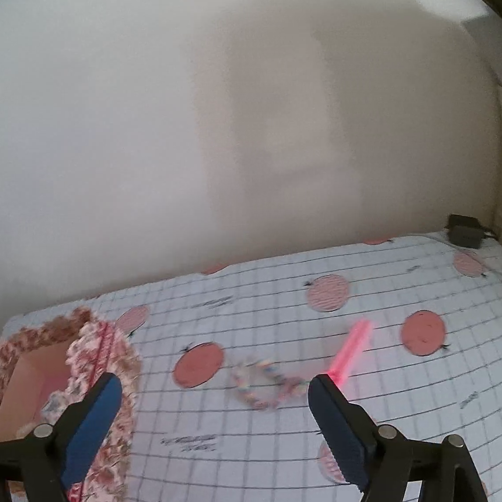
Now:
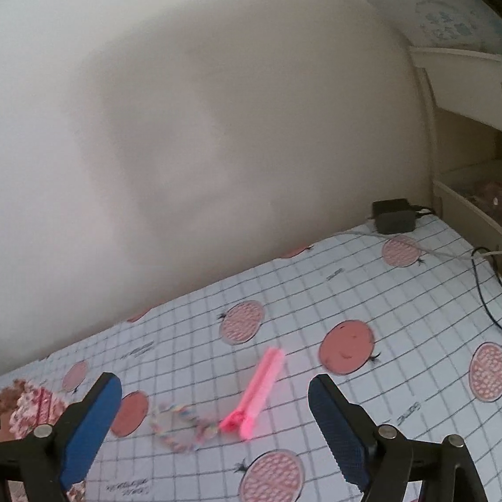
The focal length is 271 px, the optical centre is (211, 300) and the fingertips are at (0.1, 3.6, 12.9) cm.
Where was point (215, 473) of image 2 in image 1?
[296, 433]
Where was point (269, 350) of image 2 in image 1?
[359, 322]
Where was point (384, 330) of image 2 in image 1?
[453, 325]
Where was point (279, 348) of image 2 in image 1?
[368, 321]
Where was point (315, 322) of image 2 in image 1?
[397, 305]
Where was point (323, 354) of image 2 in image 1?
[404, 334]
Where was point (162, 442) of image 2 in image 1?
[240, 396]
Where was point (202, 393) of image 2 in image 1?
[287, 352]
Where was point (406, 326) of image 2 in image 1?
[470, 327]
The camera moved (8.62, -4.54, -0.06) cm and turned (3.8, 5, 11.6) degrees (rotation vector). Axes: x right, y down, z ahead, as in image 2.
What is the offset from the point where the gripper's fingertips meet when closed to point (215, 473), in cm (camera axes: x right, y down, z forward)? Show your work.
In image 1: (296, 433)
Lens distortion: too large to triangulate
Depth ≈ 23.6 cm
Right of the camera ≈ 0.4 cm
Down from the camera ≈ 17.6 cm
Offset = (right, down, depth) - fingertips = (0.4, 17.6, 23.6) - (0.1, 3.6, 12.9) = (0.3, 14.0, 10.7) cm
Between the fingers? no
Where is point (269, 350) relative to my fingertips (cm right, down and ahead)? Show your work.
In image 1: (359, 322)
Lens distortion: too large to triangulate
Depth ≈ 29.0 cm
Right of the camera ≈ 6.4 cm
Down from the camera ≈ 5.5 cm
Offset = (right, down, depth) - fingertips = (6.4, 5.5, 29.0) - (0.1, 3.6, 12.9) = (6.3, 1.9, 16.1) cm
Between the fingers? no
